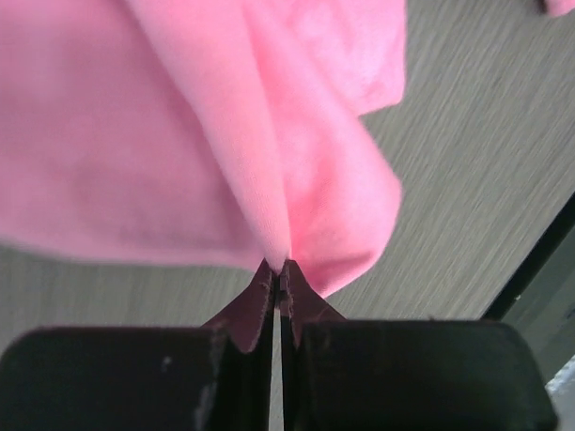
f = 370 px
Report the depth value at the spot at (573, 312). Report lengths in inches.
11.0 inches.

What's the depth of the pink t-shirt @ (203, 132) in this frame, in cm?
15.2 centimetres.

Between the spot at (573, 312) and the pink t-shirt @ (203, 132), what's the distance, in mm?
306 millimetres.

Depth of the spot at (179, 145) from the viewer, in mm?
154 millimetres.

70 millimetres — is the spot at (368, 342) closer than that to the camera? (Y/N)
Y.

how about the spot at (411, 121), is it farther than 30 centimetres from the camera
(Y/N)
N.

